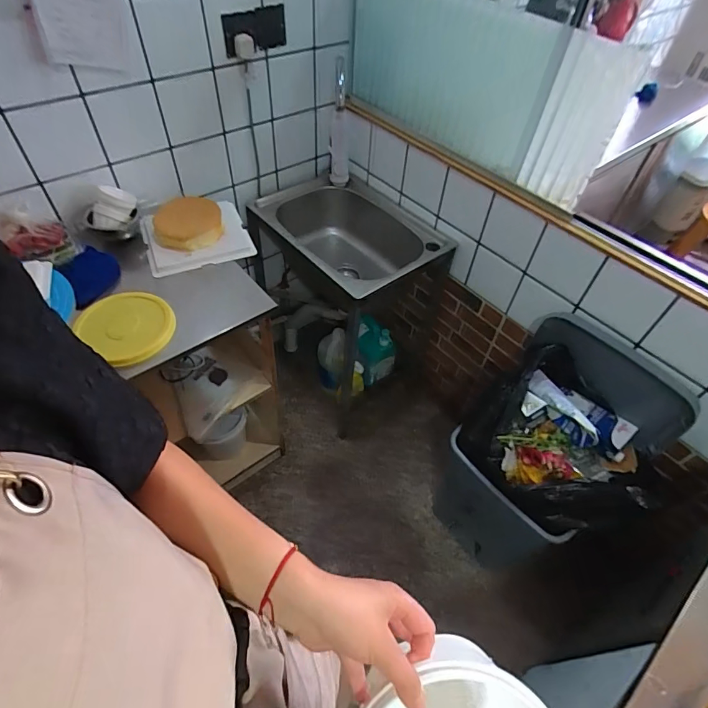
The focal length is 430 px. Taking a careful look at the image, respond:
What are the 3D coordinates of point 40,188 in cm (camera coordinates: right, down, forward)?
(-68.9, -36.3, 95.3)

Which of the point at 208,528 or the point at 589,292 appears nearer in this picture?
the point at 208,528

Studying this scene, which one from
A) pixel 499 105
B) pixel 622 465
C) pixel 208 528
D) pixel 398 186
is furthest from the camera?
pixel 398 186

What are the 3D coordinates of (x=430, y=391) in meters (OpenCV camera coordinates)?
(0.285, 0.141, 1.620)

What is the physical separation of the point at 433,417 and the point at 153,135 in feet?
4.025

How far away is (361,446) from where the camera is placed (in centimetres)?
161.7

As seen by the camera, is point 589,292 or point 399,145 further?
point 399,145

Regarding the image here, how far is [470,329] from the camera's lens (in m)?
1.375

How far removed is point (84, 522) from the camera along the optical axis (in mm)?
211

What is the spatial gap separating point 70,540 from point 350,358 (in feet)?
4.312

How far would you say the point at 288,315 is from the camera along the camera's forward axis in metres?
1.729

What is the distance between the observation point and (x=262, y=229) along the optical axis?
1.424m

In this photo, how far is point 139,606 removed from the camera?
0.712 feet

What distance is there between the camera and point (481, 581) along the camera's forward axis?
129.5 centimetres

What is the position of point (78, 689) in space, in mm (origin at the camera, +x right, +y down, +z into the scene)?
(-110, 134, 174)

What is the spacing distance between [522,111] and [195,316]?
96.1 cm

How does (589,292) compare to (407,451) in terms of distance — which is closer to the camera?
(589,292)

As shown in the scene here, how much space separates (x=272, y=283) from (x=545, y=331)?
991 millimetres

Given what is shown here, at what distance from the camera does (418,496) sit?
58.95 inches

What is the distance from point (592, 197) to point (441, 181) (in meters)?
0.806

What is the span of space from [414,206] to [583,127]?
1.709 ft

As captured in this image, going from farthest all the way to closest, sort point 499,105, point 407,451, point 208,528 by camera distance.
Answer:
1. point 407,451
2. point 499,105
3. point 208,528

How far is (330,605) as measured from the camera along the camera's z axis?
1.107ft
